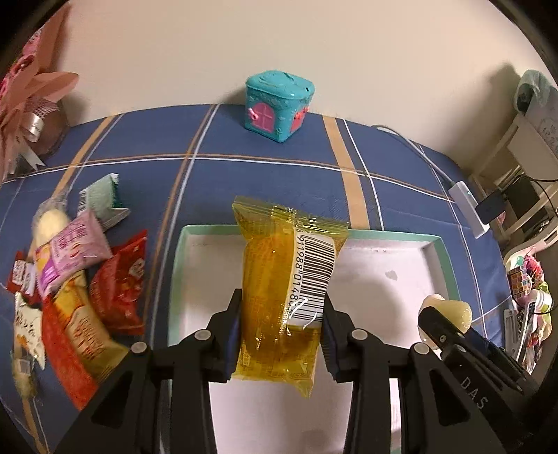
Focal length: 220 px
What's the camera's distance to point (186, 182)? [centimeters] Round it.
Approximately 22 centimeters.

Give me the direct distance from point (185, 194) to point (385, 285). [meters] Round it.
Close to 0.23 meters.

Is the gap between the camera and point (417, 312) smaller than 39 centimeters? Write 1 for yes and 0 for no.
1

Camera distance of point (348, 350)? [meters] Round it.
It's roughly 0.07 meters from the lens.

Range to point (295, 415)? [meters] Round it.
0.13 meters, roughly.

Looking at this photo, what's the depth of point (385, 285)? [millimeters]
That's 201 millimeters.

